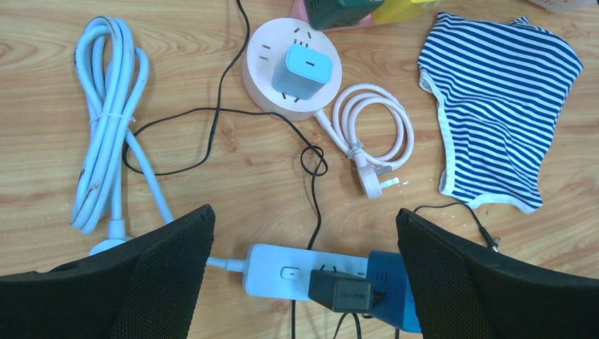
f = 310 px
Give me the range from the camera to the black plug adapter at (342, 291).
about 23.1 centimeters
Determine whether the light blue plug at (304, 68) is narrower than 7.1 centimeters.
yes
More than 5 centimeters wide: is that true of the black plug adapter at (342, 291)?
no
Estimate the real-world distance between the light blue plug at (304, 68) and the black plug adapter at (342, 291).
about 18.2 centimeters
